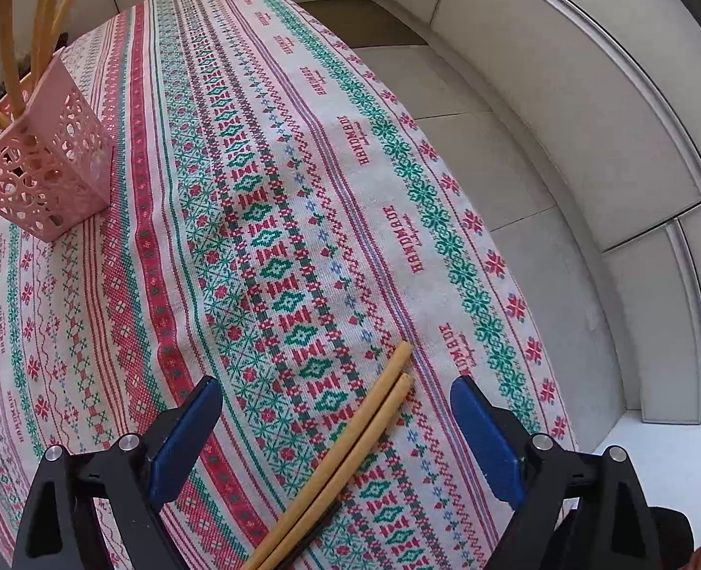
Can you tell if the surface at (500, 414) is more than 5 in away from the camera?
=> Nope.
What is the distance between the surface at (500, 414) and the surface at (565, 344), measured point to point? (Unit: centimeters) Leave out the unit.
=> 59.2
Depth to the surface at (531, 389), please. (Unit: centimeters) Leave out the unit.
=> 13.6
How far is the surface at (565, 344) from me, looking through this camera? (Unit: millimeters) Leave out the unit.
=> 503
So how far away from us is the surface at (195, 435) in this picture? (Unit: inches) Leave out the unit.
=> 3.0
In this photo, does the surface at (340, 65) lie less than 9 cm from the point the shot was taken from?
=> Nope.
